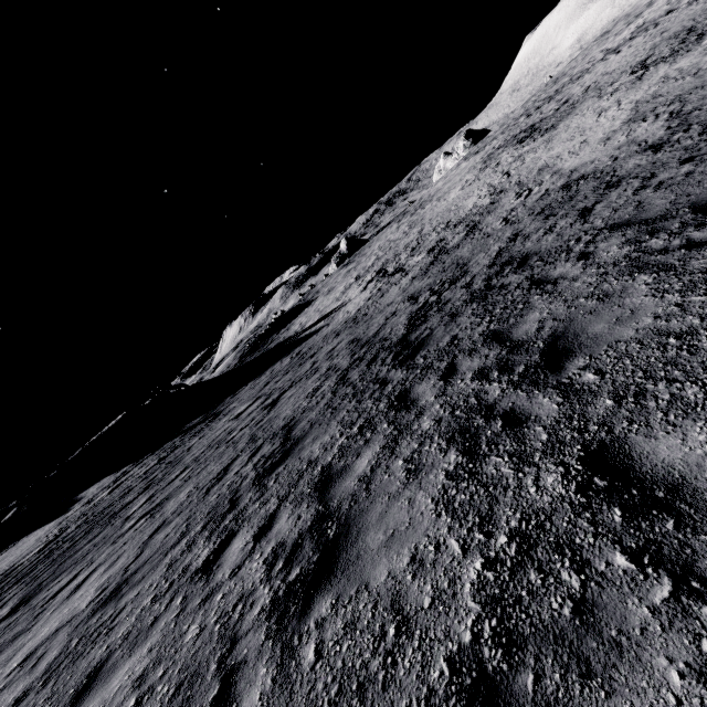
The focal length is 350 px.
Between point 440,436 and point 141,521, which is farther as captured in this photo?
point 141,521

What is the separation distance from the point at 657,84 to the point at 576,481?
23.7m

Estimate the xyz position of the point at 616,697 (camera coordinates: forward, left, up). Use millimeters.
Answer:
(1883, -1403, -1833)

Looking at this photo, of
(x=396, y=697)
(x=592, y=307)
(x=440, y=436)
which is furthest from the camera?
(x=592, y=307)

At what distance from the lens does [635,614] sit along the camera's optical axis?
6.97 feet

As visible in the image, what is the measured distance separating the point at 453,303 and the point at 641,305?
6033mm

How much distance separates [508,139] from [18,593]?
5997cm

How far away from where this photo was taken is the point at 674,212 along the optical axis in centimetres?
669

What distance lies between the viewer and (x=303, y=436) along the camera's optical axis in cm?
841

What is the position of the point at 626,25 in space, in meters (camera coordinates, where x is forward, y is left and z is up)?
(55.53, -42.95, 51.45)

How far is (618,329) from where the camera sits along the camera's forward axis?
15.3ft

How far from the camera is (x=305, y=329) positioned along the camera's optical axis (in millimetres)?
35812

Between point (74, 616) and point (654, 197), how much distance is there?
50.2 ft

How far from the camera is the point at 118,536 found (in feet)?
34.4

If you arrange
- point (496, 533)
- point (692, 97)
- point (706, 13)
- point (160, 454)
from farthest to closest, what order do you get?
point (706, 13) → point (160, 454) → point (692, 97) → point (496, 533)

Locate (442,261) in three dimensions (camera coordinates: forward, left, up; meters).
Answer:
(18.31, -4.61, 4.78)

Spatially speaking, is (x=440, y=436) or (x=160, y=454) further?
(x=160, y=454)

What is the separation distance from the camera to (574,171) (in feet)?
50.2

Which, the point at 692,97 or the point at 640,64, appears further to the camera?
the point at 640,64

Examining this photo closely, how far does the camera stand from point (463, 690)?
2305 mm

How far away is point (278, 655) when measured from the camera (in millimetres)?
3410

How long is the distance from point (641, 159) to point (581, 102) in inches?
1000

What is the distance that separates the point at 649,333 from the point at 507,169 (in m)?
29.7
